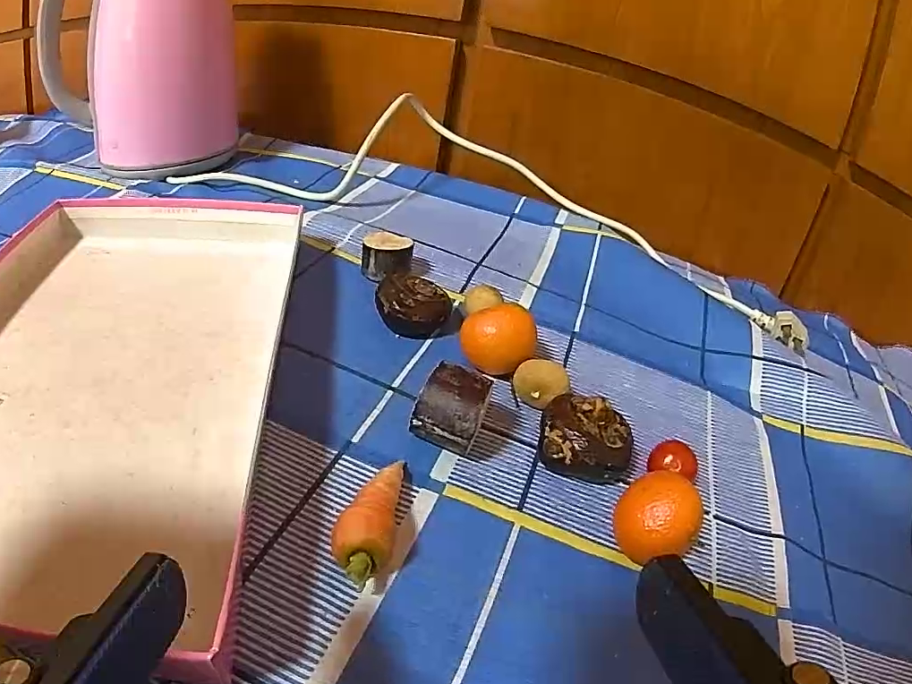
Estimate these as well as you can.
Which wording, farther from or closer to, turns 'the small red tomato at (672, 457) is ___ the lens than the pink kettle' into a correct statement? closer to
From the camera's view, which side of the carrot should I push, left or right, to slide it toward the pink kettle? right
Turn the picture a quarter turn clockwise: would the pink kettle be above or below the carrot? above
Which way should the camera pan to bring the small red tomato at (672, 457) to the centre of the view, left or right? right
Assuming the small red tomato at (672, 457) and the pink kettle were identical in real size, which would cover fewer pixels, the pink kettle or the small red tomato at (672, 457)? the pink kettle
